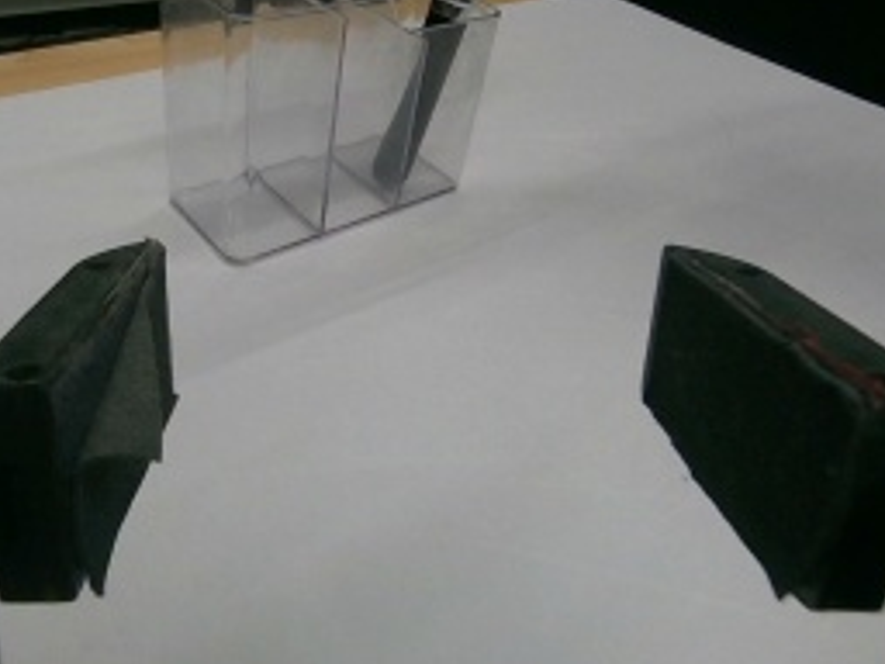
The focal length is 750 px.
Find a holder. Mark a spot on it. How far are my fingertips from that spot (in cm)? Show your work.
Where the fingertips would meet: pixel (399, 309), depth ≈ 11.4 cm
Holder: pixel (323, 84), depth ≈ 27.1 cm
Ahead = object depth - fingertip depth = 27.1 - 11.4 = 15.7 cm
Right of the fingertips ≈ -1.4 cm
Down from the fingertips ≈ -7.1 cm
Total distance = √(ahead² + right² + down²) = √(15.7² + (-1.4)² + (-7.1)²) = 17.3 cm
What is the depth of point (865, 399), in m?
0.067
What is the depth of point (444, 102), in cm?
31.5
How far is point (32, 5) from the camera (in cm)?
158.6
